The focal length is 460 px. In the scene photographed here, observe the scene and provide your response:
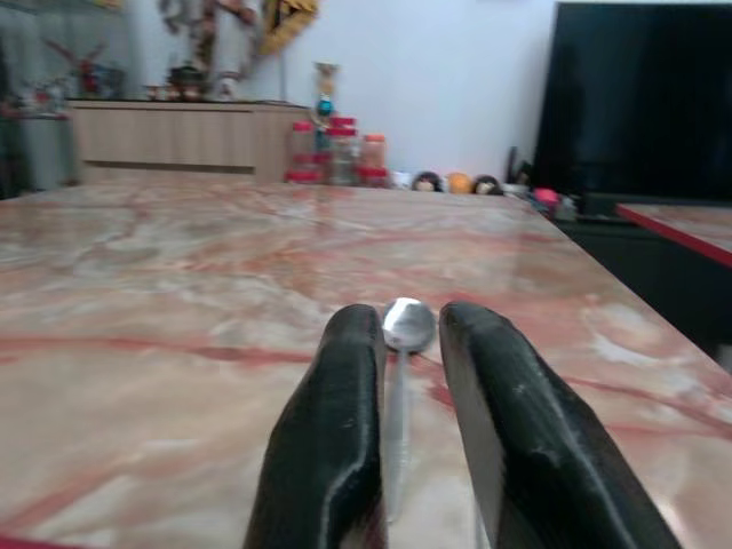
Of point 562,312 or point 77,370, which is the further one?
point 562,312

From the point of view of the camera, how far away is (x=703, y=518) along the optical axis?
188 millimetres

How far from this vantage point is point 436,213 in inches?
30.06

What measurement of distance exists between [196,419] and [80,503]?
61 mm

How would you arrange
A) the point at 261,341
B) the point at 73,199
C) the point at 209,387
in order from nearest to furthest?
the point at 209,387
the point at 261,341
the point at 73,199

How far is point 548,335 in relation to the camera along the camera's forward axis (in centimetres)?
34.1

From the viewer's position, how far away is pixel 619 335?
0.35 meters

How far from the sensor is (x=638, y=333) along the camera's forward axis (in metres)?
0.35

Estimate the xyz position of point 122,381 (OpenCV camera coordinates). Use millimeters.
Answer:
(-139, 63, 265)

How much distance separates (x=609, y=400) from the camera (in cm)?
26.4

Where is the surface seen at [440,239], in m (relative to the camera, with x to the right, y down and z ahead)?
(0.099, -0.041, 0.601)

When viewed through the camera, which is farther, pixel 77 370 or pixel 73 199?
pixel 73 199

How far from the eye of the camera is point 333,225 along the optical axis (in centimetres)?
64.7

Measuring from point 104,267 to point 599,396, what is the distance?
17.28 inches

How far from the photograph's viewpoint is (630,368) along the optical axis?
30.0 cm

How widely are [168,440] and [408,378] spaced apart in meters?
0.13

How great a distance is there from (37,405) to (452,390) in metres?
0.24

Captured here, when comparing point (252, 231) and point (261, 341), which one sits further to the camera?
point (252, 231)

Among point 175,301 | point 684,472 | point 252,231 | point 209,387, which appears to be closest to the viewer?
point 684,472

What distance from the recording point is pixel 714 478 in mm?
209

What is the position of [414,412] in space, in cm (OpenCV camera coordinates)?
(2.6, 7.5, 24.5)

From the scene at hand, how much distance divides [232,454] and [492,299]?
0.27 meters

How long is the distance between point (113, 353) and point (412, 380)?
189 mm
